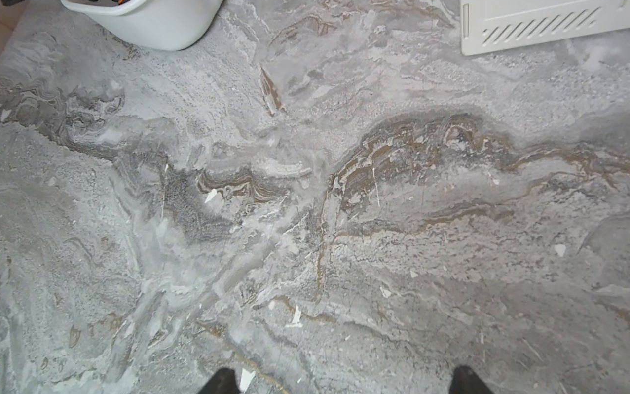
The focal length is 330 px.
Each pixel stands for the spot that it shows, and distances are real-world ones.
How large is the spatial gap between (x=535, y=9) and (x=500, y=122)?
0.195ft

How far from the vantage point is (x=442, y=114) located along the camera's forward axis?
0.215 m

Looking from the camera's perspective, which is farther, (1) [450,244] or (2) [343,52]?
(2) [343,52]

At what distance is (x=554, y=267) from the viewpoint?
6.34 inches

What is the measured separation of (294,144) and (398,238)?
0.109 metres

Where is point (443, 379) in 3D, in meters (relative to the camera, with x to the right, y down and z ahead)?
(0.068, 0.090, 0.168)

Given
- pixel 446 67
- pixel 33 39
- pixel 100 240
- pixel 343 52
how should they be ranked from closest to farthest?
pixel 446 67 < pixel 343 52 < pixel 100 240 < pixel 33 39

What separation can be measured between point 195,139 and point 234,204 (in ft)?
0.270

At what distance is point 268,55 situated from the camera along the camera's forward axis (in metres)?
0.309

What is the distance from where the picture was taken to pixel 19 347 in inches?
12.61

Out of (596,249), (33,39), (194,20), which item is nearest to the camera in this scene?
(596,249)

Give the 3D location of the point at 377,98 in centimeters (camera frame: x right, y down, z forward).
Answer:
(4.7, -6.8, 24.2)

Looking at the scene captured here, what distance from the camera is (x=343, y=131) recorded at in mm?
245

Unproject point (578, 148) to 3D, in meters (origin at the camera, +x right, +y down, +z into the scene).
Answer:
(0.150, -0.026, 0.173)

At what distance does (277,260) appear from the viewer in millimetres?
233

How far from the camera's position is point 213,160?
292 mm

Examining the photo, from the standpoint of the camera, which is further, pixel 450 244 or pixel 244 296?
pixel 244 296

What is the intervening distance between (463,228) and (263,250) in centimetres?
13.5

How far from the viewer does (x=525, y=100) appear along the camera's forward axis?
194 millimetres

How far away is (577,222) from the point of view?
0.163 m

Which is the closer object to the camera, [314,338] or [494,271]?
[494,271]

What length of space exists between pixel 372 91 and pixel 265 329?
6.83 inches

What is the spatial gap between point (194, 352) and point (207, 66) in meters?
0.244
